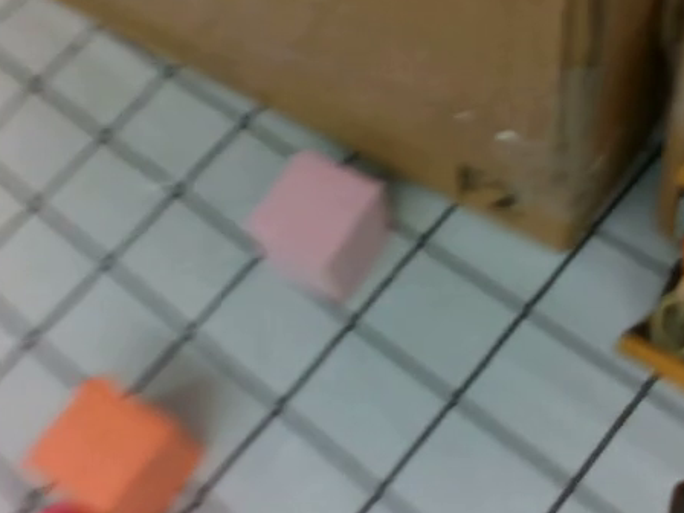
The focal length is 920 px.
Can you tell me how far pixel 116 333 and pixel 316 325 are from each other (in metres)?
0.08

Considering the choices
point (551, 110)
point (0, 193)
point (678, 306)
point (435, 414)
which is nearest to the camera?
point (551, 110)

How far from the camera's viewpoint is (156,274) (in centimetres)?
36.4

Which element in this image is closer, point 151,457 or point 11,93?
point 151,457

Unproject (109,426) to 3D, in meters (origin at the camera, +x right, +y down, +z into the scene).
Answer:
(-0.073, 0.054, 0.292)

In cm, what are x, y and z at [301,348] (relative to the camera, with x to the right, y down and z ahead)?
(-1.5, 3.4, 33.6)

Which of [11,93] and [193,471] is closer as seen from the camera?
[193,471]

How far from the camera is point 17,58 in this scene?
0.43 meters

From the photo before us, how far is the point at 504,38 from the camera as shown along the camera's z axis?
0.23 metres

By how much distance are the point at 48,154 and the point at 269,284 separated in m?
0.12

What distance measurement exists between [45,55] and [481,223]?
0.22 meters

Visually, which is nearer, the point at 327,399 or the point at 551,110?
the point at 551,110

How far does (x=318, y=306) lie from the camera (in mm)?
343

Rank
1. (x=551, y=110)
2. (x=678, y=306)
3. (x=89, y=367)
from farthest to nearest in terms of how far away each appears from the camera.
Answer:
(x=89, y=367)
(x=678, y=306)
(x=551, y=110)

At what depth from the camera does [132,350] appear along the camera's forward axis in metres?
0.35

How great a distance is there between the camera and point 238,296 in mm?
353

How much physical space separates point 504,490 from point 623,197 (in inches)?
4.61

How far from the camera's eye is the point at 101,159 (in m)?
0.40

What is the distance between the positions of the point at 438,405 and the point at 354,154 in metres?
0.11

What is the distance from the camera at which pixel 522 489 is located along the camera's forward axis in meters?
0.30

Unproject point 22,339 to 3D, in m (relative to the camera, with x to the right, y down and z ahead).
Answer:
(-0.123, 0.032, 0.360)

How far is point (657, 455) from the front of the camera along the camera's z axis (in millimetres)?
294

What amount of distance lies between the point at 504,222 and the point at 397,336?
5.6 centimetres
